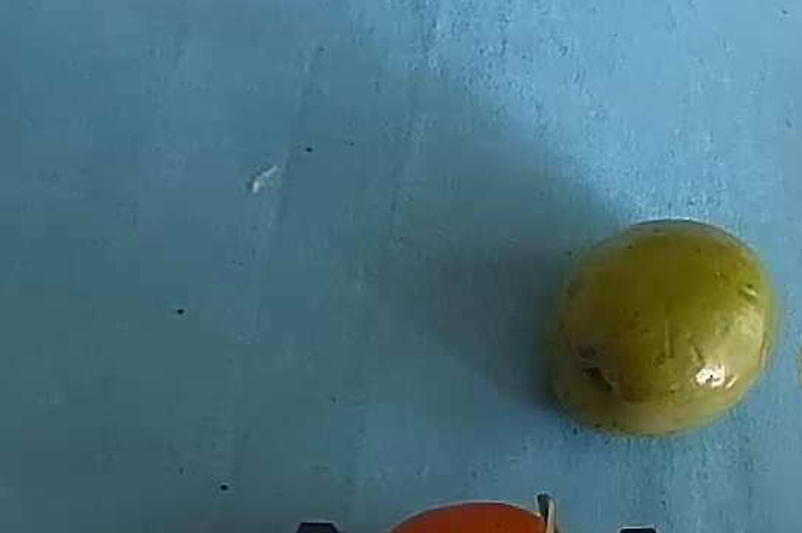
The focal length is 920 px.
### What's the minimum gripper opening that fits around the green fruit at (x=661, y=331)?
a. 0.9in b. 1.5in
b. 1.5in

